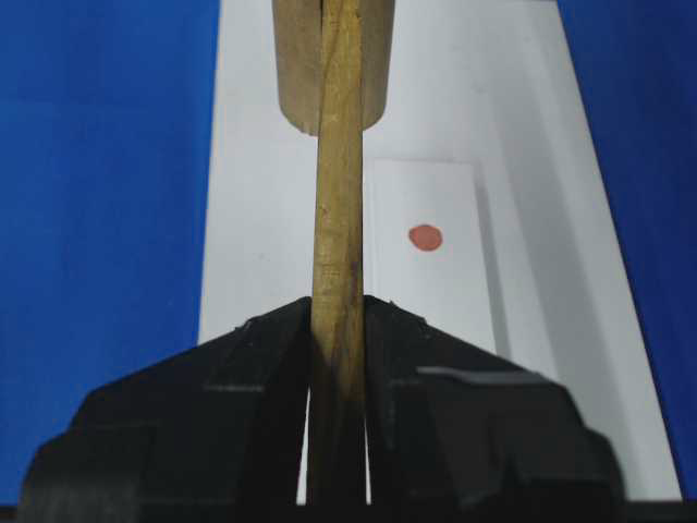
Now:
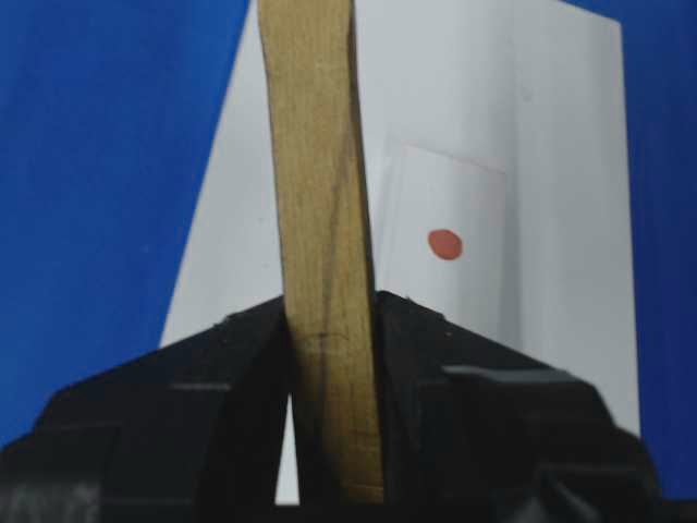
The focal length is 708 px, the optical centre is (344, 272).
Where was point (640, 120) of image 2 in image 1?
[599, 92]
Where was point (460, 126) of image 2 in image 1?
[427, 133]
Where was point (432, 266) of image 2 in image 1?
[415, 258]
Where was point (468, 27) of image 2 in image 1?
[422, 45]
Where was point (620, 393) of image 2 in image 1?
[616, 342]
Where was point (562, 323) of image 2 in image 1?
[550, 288]
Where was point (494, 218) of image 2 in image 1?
[470, 207]
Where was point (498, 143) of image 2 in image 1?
[464, 140]
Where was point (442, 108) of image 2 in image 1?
[408, 121]
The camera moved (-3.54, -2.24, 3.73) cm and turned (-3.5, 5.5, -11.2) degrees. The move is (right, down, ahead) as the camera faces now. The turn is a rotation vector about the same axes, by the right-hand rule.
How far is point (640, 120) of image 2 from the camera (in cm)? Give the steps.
Match in image 1: (599, 92)
Lens distortion: small
Corrected for the turn = (599, 92) rotated by (3.5, -5.5, 11.2) degrees = (562, 98)
Shift in x = 562 - 640 = -78 px
Pixels from centre = 562 - 344 = 218 px
Depth = (focal length * move right - pixels from centre * move ahead) / shift = (708 * (-3.54) - 218 * 3.73) / (-78) = (-2506.32 - 813.14) / (-78) = -3319.46 / (-78) = 42.6 cm
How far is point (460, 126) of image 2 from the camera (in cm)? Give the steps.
Match in image 1: (427, 133)
Lens distortion: small
Corrected for the turn = (427, 133) rotated by (3.5, -5.5, 11.2) degrees = (389, 101)
Shift in x = 389 - 460 = -71 px
Pixels from centre = 389 - 344 = 45 px
Depth = (focal length * move right - pixels from centre * move ahead) / shift = (708 * (-3.54) - 45 * 3.73) / (-71) = (-2506.32 - 167.85) / (-71) = -2674.17 / (-71) = 37.7 cm
